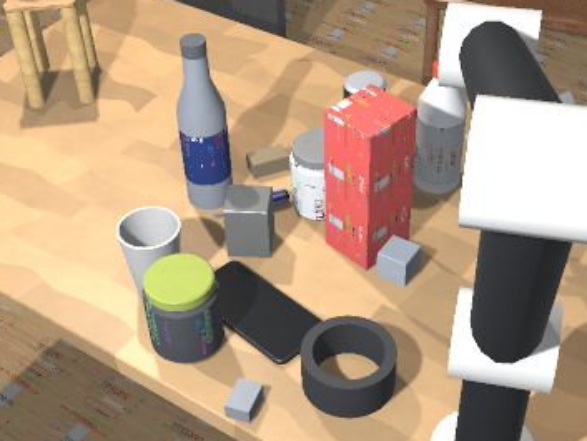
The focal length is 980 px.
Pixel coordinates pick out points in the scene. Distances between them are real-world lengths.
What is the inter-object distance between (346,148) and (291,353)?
0.760 ft

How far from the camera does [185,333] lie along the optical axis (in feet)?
3.380

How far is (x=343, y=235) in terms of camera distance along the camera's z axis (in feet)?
3.831

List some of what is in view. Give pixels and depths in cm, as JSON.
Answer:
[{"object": "block", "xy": [243, 400], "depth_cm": 100.6}, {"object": "jar", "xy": [183, 308], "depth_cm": 101.0}, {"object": "bottle", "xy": [439, 137], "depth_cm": 121.0}]

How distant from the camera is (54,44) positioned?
5.174 ft

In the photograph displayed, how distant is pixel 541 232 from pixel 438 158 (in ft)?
2.221

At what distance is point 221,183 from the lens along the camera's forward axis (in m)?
1.241

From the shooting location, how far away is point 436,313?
1.113 meters

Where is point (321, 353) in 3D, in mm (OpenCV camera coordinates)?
(31, 144, 1054)

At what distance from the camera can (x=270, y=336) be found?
1083 mm

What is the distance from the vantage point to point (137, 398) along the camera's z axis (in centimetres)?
185.0

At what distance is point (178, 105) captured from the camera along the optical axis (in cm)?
117.9

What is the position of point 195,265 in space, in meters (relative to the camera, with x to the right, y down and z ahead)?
(-0.105, 0.048, 1.044)
